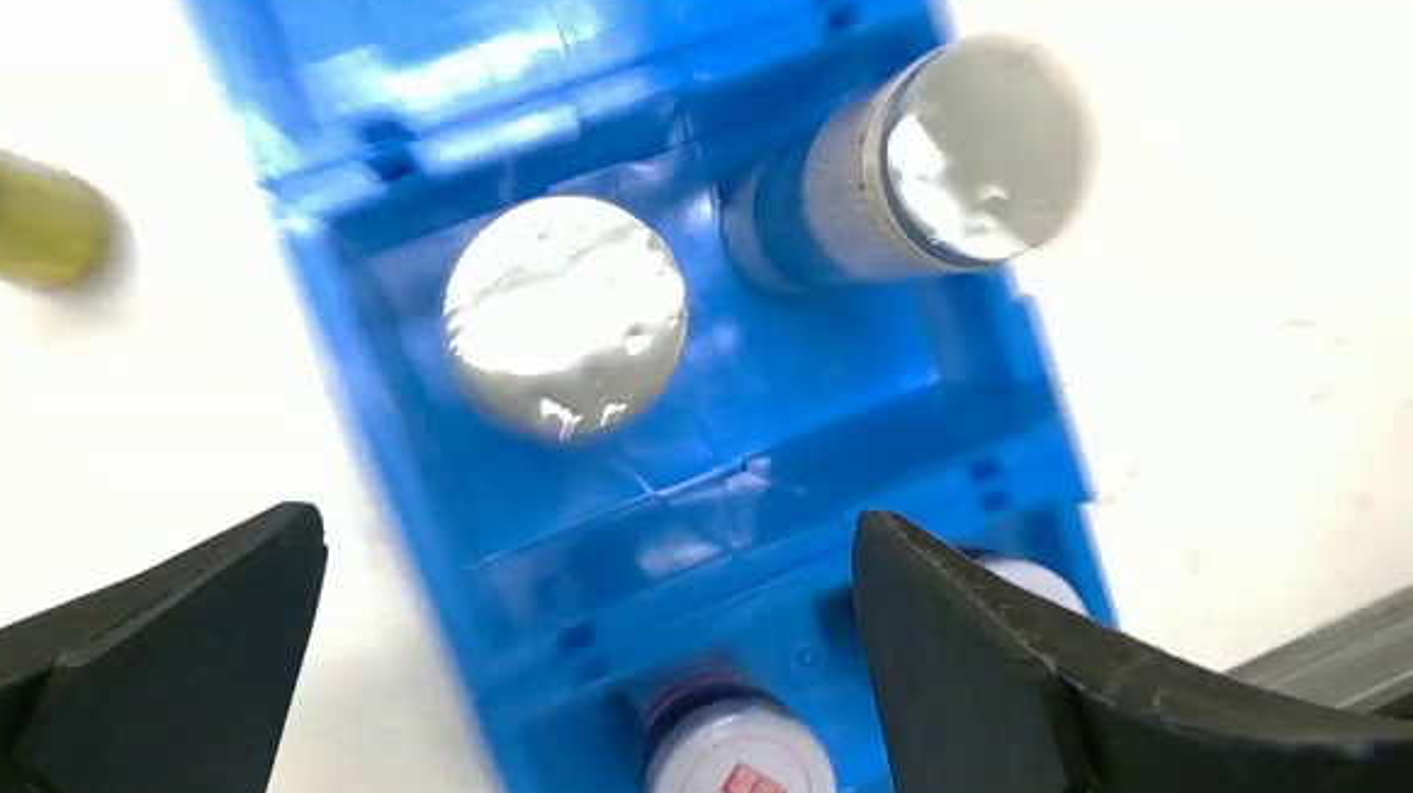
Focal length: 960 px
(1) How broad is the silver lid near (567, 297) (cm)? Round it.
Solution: roughly 6 centimeters
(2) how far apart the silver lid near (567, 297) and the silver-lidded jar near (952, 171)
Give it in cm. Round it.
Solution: roughly 11 centimeters
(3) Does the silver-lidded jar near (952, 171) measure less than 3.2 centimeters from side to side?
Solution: no
